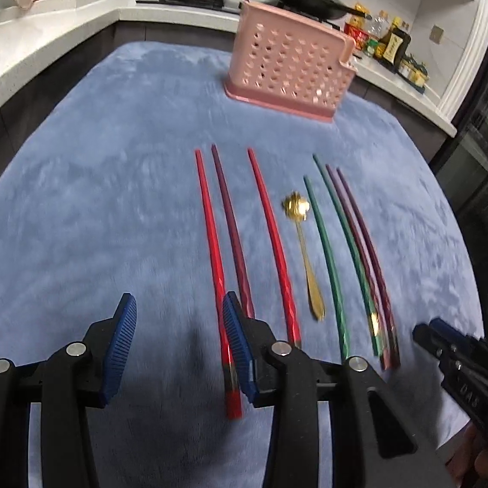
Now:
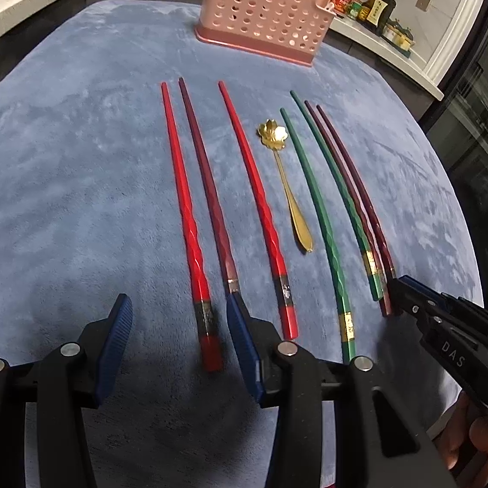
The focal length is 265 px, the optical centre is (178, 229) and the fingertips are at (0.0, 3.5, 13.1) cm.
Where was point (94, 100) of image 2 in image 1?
[132, 164]
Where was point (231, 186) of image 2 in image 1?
[257, 260]
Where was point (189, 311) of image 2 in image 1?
[218, 372]
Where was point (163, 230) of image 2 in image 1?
[199, 302]
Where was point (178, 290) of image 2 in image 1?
[210, 353]
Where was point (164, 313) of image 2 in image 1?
[198, 373]
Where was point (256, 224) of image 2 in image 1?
[277, 294]
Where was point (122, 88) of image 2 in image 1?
[158, 153]
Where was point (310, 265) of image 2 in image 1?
[320, 329]
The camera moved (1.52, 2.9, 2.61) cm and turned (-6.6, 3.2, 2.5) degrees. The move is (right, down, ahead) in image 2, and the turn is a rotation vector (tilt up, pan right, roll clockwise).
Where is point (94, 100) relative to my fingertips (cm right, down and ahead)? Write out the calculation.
Match in image 1: (132, 164)
Lens distortion: too large to triangulate
Depth: about 21.0 cm
Right of the camera: about -7.6 cm
Down from the camera: about -11.7 cm
Offset = (right, down, depth) - fingertips = (-7.6, -11.7, 21.0) - (0.0, 3.5, 13.1) = (-7.6, -15.2, 7.9) cm
Would the fingertips close on that exact spot? no
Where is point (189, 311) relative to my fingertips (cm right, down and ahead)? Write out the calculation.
Match in image 1: (218, 372)
Lens distortion: too large to triangulate
Depth: about 14.1 cm
Right of the camera = (x - centre x) * depth / focal length = (189 - 178) * 14.1 / 265 = 0.6 cm
Down from the camera = (y - centre y) * depth / focal length = (311 - 229) * 14.1 / 265 = 4.4 cm
Offset = (right, down, depth) - fingertips = (0.6, 4.4, 14.1) - (0.0, 3.5, 13.1) = (0.6, 0.9, 1.0) cm
Would the fingertips close on that exact spot? maybe
